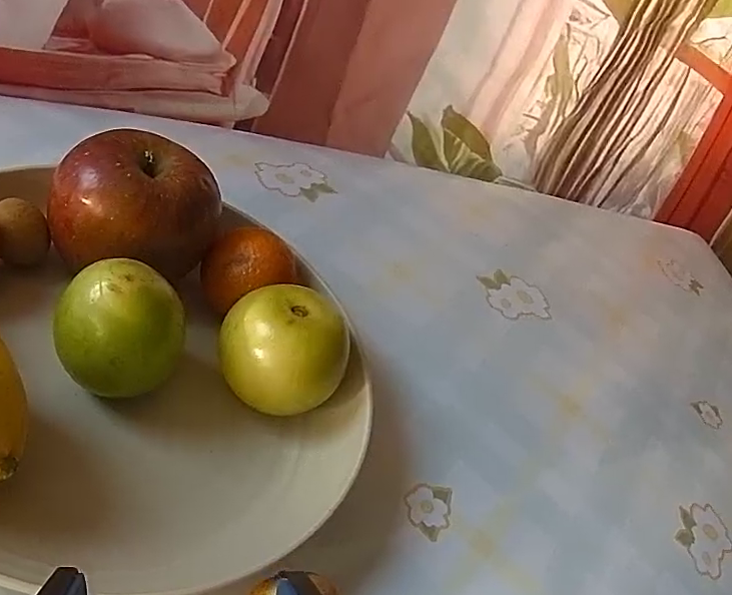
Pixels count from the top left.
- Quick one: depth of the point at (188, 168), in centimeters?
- approx. 28 cm
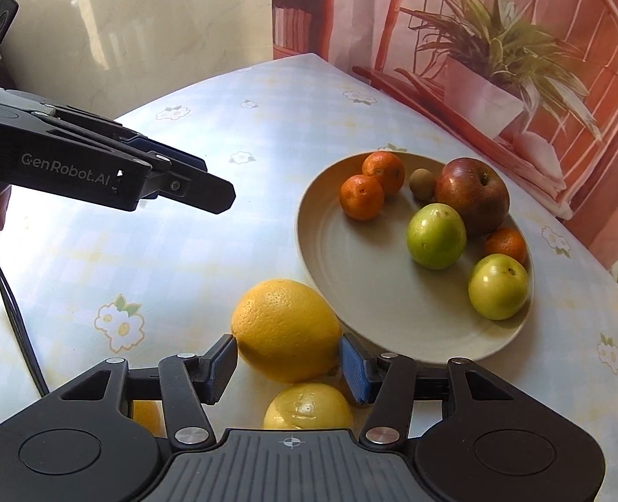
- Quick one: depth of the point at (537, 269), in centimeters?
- approx. 25 cm
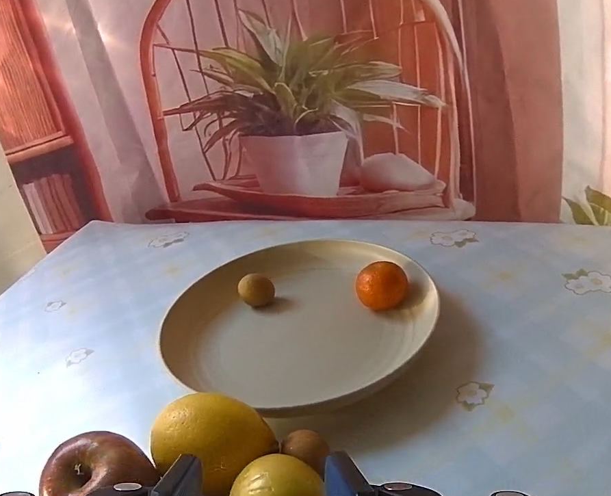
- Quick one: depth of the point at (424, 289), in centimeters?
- approx. 36 cm
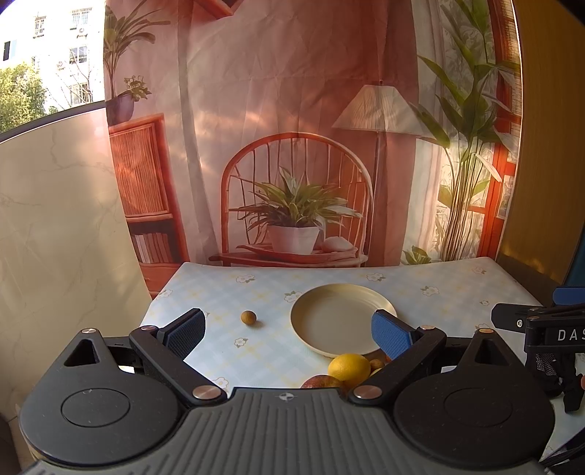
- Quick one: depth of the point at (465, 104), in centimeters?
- approx. 56 cm
